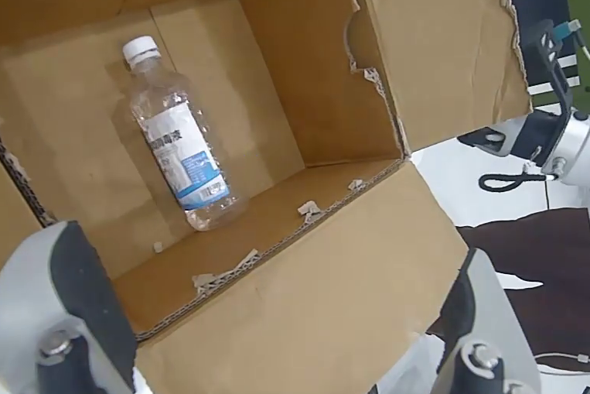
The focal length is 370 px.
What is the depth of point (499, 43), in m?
0.324
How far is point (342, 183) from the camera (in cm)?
34.3
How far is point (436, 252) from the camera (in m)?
0.324
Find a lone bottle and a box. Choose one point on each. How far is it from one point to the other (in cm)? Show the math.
Lone bottle: at (176, 155), depth ≈ 34.1 cm
Box: at (278, 15), depth ≈ 38.3 cm
Offset across the image ≈ 18.2 cm
Depth offset = 38.3 − 34.1 = 4.2 cm
Straight-line distance = √(offset across the image² + depth offset²) = √(18.2² + 4.2²) = 18.7 cm
